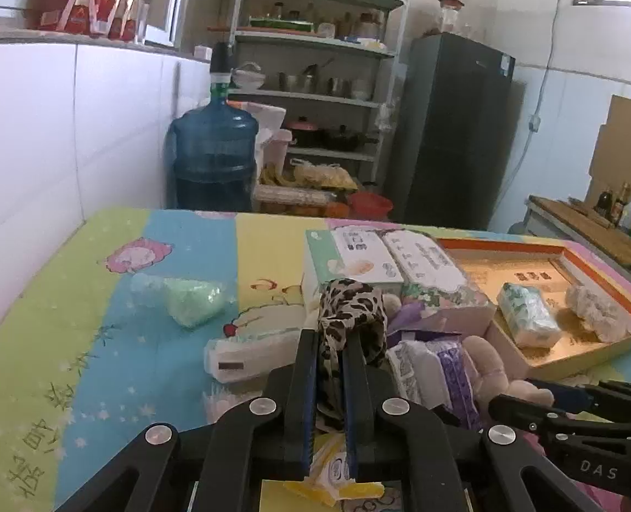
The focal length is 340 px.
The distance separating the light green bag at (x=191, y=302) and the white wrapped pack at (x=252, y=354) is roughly ten centimetres.
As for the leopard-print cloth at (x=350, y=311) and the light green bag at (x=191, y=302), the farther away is the light green bag.
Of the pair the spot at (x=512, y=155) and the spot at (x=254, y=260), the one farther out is the spot at (x=512, y=155).
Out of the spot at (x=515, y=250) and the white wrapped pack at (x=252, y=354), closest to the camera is the white wrapped pack at (x=252, y=354).
